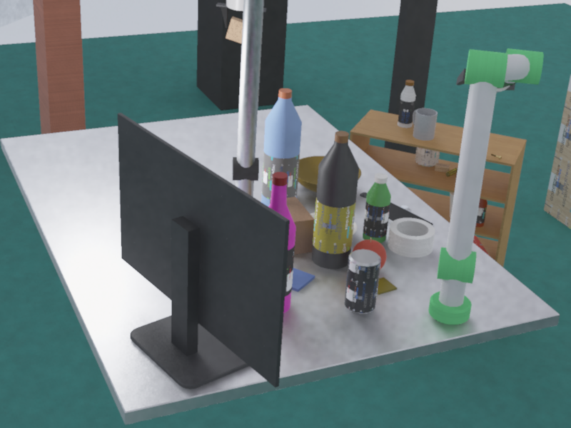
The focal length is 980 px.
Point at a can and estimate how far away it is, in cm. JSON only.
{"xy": [362, 281], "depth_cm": 199.7}
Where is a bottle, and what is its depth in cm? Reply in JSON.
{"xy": [281, 145], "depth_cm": 232.4}
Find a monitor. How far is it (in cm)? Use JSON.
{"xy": [201, 262], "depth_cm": 177.5}
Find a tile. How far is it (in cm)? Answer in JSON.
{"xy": [385, 286], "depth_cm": 213.2}
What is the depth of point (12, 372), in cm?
329.2
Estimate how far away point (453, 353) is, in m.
3.534
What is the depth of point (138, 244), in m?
1.957
